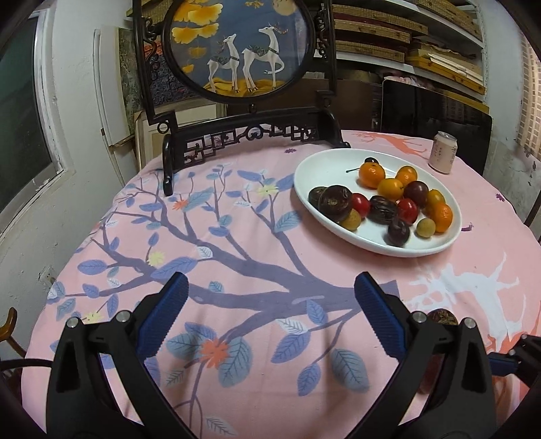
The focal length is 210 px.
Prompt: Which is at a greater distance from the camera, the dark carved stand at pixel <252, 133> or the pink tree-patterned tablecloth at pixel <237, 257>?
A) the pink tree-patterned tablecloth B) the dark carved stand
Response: B

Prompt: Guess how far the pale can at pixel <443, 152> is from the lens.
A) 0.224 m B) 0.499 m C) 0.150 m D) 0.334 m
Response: D

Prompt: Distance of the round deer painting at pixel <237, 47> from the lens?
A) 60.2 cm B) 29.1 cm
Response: B

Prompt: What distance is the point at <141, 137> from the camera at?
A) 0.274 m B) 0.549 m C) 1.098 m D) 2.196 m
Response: C

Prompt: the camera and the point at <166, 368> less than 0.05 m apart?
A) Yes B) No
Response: B

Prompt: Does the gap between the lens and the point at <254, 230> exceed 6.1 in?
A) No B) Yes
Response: B

